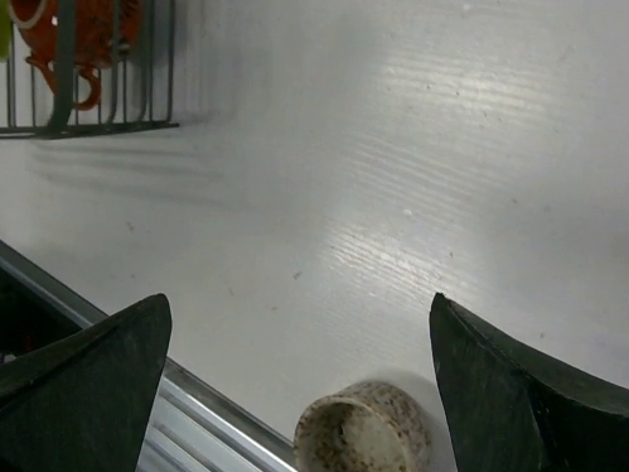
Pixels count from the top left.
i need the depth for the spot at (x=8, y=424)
Somewhere near 71 millimeters.
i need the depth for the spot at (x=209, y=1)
Somewhere near 343 millimeters.
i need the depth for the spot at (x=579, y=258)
Somewhere near 232 millimeters.
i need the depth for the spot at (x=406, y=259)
Somewhere near 278 millimeters.
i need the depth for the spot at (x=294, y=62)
Somewhere near 309 millimeters.
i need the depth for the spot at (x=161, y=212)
Somewhere near 381 millimeters.
